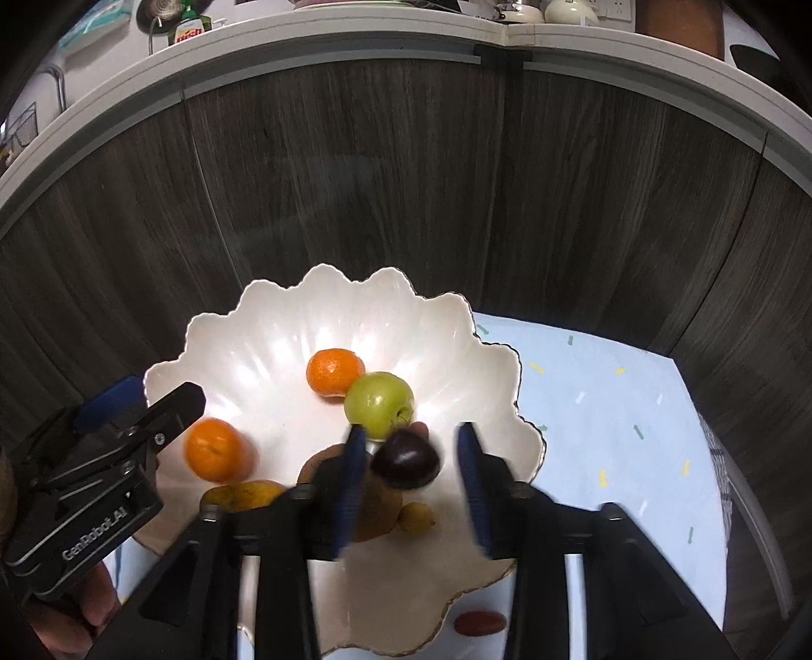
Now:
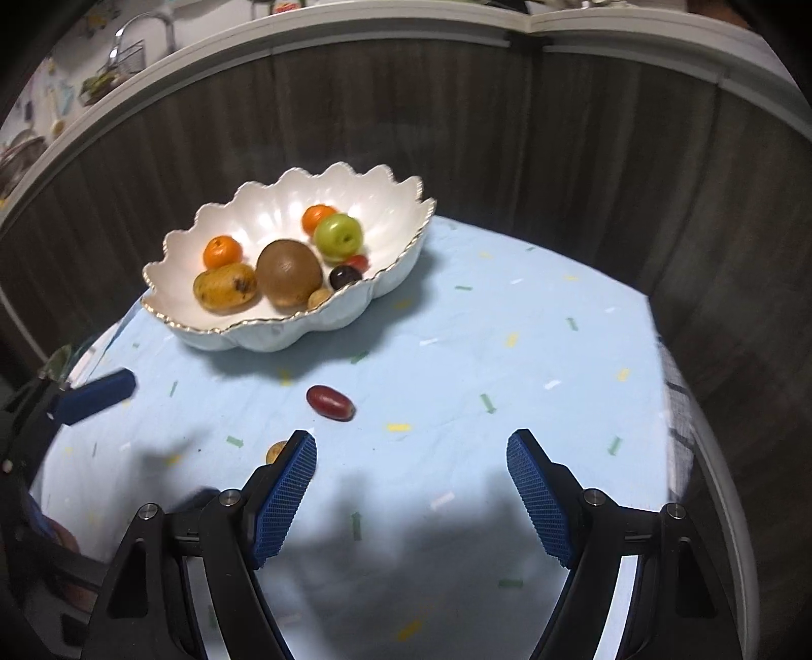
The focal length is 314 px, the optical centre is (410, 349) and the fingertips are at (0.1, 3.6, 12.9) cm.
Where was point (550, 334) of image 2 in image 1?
[627, 454]
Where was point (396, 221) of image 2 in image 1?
[431, 350]
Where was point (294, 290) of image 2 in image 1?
[384, 524]
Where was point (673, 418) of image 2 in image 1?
[721, 486]
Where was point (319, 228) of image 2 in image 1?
[354, 398]
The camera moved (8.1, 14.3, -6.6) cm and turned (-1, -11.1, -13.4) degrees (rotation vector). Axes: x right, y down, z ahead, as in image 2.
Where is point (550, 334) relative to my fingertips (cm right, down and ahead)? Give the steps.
In image 1: (627, 454)
Lens distortion: too large to triangulate
Depth ≈ 23.7 cm
Right of the camera ≈ 11.4 cm
Down from the camera ≈ -1.2 cm
Offset = (right, down, depth) − fingertips = (11.4, -1.2, 23.7) − (0.1, 3.6, 12.9) = (11.3, -4.8, 10.8) cm
Between the fingers? no
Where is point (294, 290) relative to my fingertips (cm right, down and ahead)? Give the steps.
In image 1: (384, 524)
Lens distortion: too large to triangulate
Depth ≈ 22.9 cm
Right of the camera ≈ -9.0 cm
Down from the camera ≈ -4.6 cm
Offset = (right, down, depth) − fingertips = (-9.0, -4.6, 22.9) − (0.1, 3.6, 12.9) = (-9.1, -8.2, 10.0) cm
Between the fingers? no
